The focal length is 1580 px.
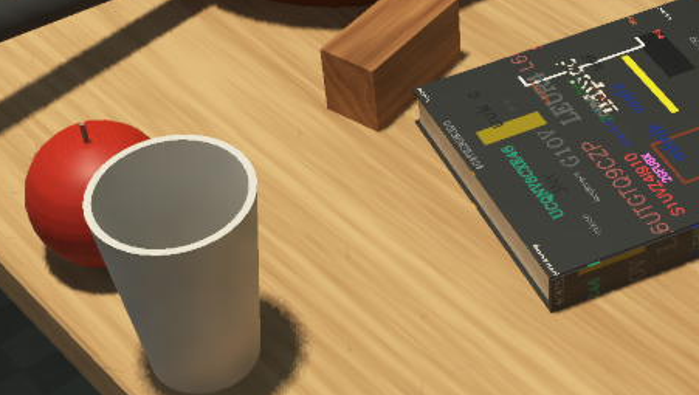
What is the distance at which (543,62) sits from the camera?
73.9 centimetres

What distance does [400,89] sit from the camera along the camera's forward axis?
0.745 m

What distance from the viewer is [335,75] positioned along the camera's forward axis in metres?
0.739

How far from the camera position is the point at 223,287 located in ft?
1.945

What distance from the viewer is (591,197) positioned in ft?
2.201

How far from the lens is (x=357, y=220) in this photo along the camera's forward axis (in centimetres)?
70.2

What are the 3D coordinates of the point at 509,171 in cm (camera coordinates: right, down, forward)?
(6.9, -1.1, 68.7)

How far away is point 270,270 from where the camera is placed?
0.685 m

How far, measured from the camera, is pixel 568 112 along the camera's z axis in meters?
0.712

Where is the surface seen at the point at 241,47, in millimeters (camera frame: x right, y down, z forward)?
(-55, -76, 801)

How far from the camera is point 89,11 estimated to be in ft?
2.738
